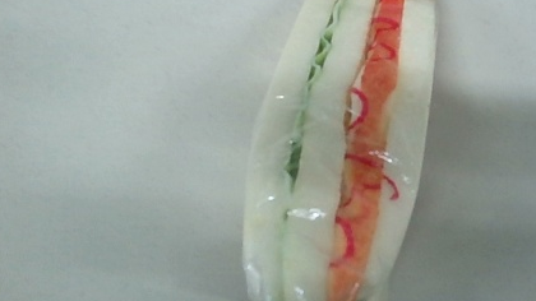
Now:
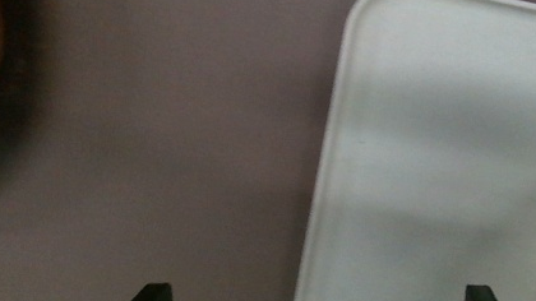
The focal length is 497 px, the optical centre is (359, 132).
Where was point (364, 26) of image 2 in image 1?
out of view
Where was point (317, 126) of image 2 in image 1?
out of view
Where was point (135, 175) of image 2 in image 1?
out of view
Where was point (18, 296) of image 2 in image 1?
out of view
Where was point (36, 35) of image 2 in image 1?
out of view
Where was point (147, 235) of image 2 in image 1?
out of view
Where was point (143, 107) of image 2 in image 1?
out of view
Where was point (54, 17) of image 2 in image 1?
out of view
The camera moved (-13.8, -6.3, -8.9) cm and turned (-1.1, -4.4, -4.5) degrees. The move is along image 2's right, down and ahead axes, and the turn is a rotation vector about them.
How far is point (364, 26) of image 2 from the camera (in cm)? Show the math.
Match in image 1: out of view, so can't triangulate
Depth by eye: about 28.8 cm
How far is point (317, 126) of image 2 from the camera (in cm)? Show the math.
Match in image 1: out of view, so can't triangulate
Depth by eye: about 31.0 cm
